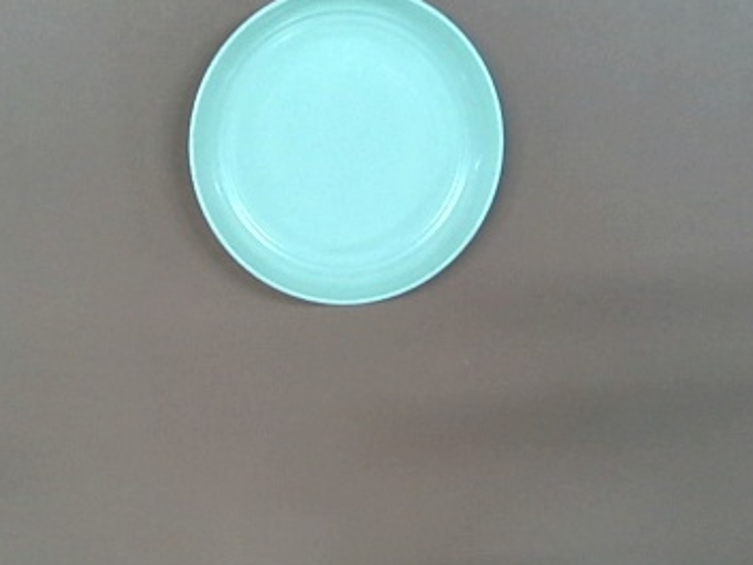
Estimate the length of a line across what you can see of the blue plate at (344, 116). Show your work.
True size ≈ 19.7 cm
Opposite edges: (190, 143), (502, 143)
Size in the image = 502 - 190 = 312 px
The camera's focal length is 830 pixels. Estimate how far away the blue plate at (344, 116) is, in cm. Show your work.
Depth = focal length * true size / size in the image = 830 * 19.7 / 312 = 52.4 cm
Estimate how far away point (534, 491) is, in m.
0.621
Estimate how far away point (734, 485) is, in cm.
62.6
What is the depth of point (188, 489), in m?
0.609
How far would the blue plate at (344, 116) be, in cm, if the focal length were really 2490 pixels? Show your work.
Depth = focal length * true size / size in the image = 2490 * 19.7 / 312 = 157.2 cm
